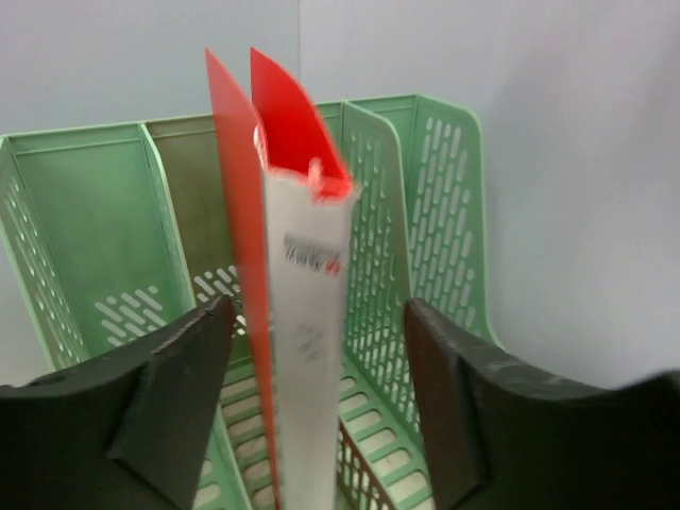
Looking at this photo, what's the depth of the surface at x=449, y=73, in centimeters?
43.3 cm from the camera.
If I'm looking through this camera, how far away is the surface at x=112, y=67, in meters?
0.368 m or so.
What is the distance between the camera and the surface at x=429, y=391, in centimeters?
That's 10.9 cm.
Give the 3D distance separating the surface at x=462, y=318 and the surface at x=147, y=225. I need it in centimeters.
That's roughly 29.3 cm.
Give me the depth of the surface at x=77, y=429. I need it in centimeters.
Roughly 6.0 cm from the viewpoint.
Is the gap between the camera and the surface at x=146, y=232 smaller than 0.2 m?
no
